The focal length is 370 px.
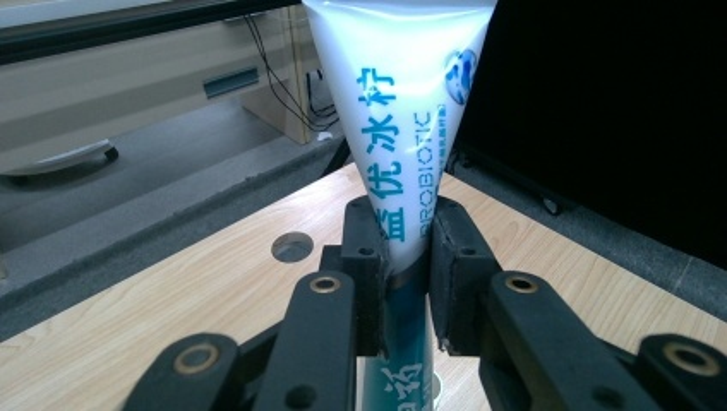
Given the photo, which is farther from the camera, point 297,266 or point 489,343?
point 297,266

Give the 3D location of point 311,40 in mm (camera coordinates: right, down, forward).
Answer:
(-206, -650, 1454)

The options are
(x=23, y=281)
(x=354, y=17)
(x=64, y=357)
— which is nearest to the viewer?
(x=354, y=17)

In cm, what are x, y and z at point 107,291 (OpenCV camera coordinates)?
(-27.2, 9.2, 39.1)

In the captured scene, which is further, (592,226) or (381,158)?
(592,226)

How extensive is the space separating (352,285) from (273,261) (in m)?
0.367

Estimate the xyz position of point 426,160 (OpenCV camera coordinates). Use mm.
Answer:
(14, -10, 81)

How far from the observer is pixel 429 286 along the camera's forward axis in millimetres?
96

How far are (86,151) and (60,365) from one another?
5.044 ft

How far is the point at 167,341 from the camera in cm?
34.8

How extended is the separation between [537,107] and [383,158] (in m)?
1.136

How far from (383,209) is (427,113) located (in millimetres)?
24

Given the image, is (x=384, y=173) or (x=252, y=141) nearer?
(x=384, y=173)

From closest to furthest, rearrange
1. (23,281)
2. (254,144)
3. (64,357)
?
(64,357)
(23,281)
(254,144)

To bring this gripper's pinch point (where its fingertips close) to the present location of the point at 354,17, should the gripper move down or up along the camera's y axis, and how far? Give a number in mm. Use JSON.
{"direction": "up", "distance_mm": 43}

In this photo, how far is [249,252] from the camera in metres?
0.433

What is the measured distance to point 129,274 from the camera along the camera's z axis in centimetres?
118.5

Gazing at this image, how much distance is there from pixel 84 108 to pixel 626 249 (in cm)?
175.6

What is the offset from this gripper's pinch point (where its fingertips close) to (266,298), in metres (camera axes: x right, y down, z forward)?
(-0.110, 0.089, 0.270)

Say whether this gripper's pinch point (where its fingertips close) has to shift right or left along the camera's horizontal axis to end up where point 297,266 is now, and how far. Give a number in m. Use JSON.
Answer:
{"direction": "left", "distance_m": 0.084}

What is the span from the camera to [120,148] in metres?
1.714

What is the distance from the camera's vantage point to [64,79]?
103.3cm

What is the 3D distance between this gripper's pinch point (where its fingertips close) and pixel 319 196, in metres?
0.402

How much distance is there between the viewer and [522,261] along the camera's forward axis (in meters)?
0.414

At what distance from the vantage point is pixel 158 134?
1.806 m

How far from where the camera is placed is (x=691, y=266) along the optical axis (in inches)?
45.57

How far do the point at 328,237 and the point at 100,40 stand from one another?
0.721 meters
